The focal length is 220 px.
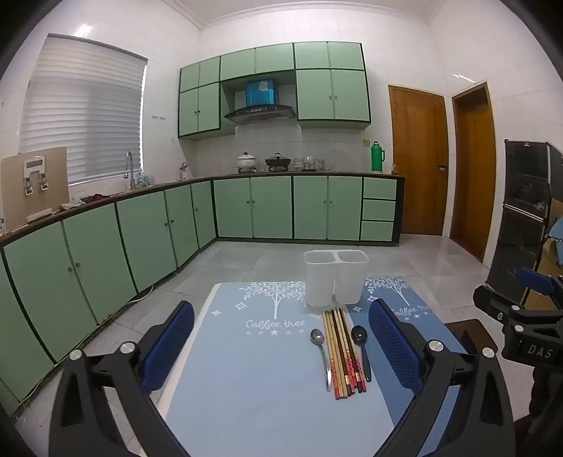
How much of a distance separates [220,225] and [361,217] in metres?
1.616

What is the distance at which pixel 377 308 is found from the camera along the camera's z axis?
0.101 metres

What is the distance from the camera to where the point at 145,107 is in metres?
1.698

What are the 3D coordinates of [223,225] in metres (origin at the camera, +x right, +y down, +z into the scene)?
(-0.690, -0.163, 2.514)

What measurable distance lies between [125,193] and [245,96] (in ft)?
6.930

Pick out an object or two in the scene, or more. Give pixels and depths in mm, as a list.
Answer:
- table [218, 369]: 328 mm

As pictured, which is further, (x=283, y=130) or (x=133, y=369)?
(x=283, y=130)

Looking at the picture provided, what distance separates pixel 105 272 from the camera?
102.7cm

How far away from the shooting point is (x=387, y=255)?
1.985 m

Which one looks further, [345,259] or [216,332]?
[345,259]

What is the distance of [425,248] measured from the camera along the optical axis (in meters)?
2.107

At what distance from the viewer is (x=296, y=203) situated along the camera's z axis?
225.7cm

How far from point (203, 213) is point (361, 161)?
1.988 meters

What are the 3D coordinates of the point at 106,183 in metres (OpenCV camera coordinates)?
(-1.557, -0.498, 1.408)

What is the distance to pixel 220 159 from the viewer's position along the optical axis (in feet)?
9.174

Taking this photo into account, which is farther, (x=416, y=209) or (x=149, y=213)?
(x=416, y=209)

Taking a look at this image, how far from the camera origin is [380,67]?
6.356 ft

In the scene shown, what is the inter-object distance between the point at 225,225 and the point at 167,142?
4.268 ft
